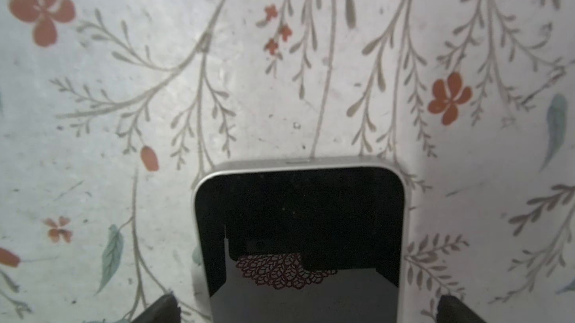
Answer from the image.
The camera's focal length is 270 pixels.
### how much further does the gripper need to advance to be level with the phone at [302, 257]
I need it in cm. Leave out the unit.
1.3

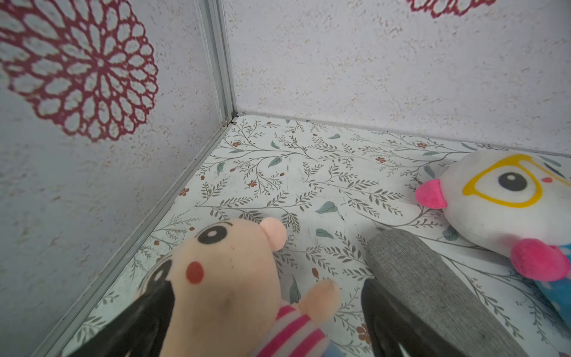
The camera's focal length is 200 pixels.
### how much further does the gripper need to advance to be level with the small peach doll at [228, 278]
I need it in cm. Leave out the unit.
2.4

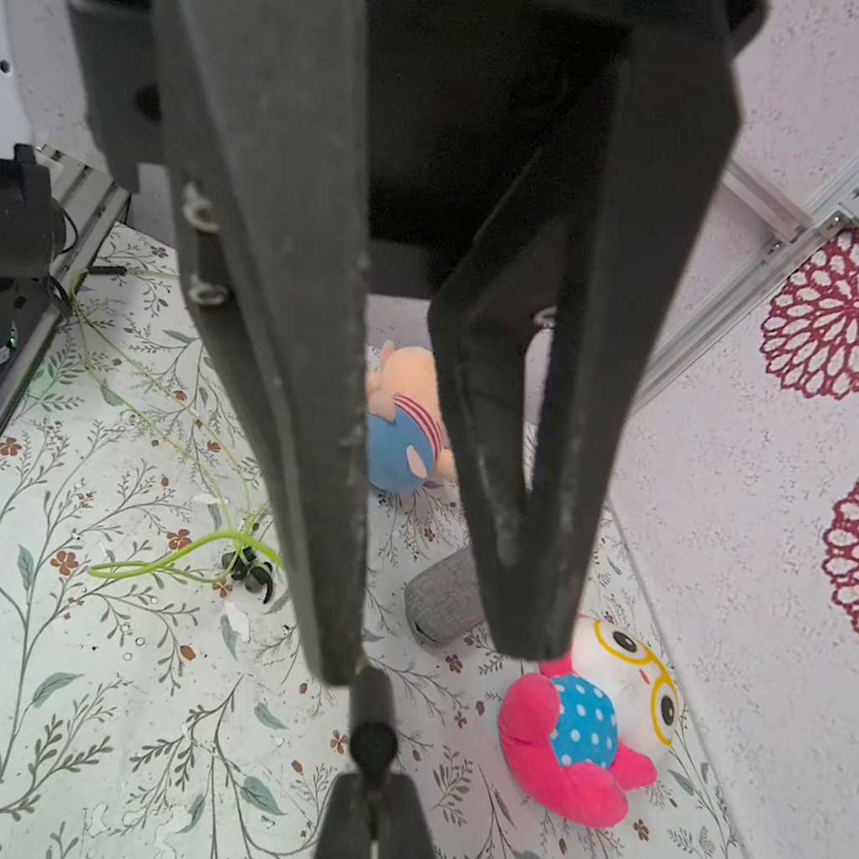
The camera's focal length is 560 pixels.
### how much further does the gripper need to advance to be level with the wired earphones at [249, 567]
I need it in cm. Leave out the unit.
29.7

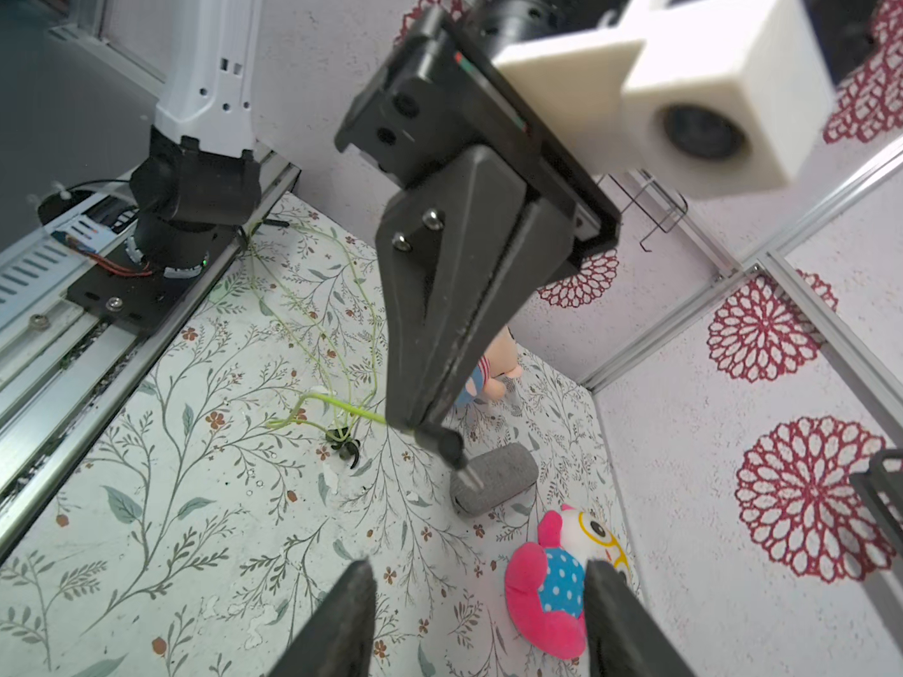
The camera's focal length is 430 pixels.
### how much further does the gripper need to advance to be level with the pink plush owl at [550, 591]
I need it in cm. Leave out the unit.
24.5

